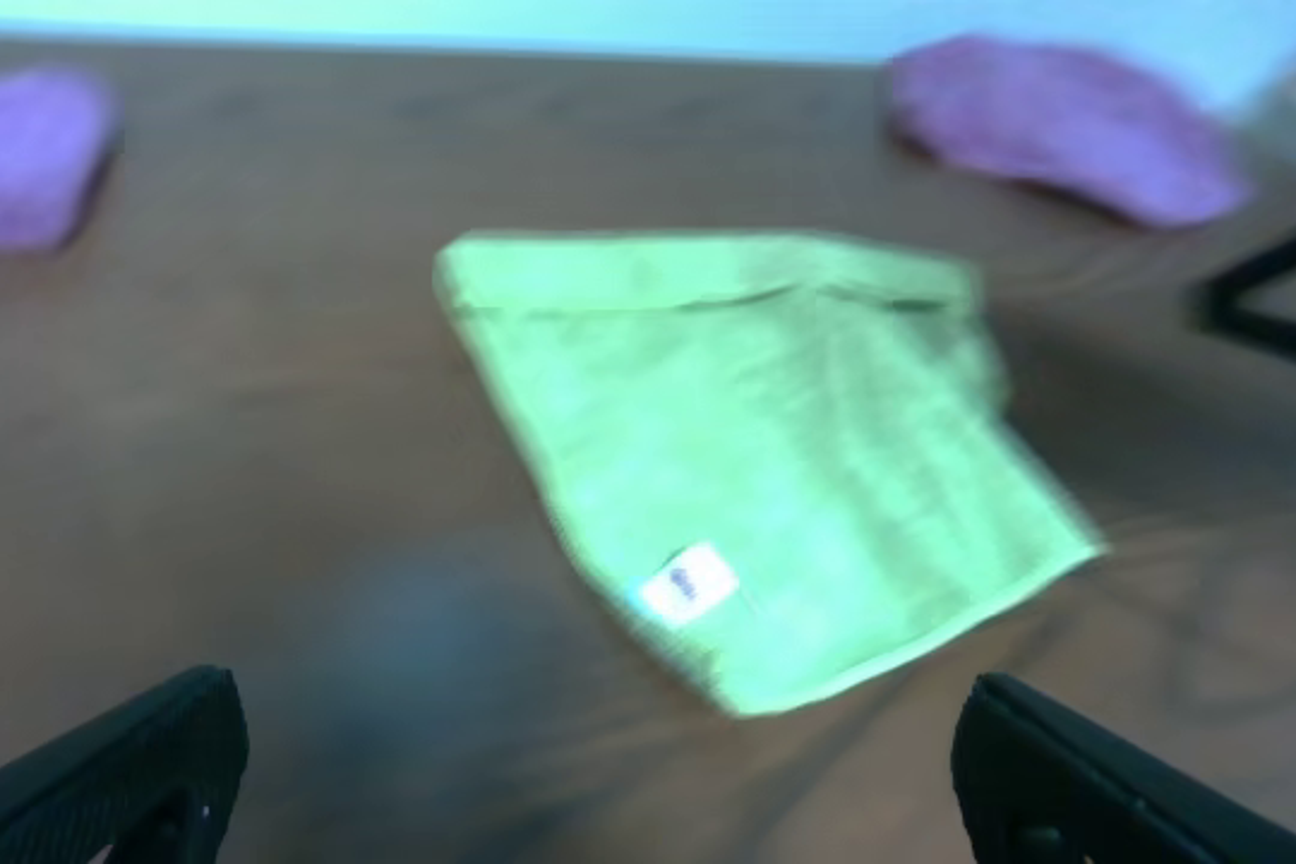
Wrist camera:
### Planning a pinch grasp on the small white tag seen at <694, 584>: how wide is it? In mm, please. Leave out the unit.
21

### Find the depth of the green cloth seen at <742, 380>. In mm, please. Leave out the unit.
361

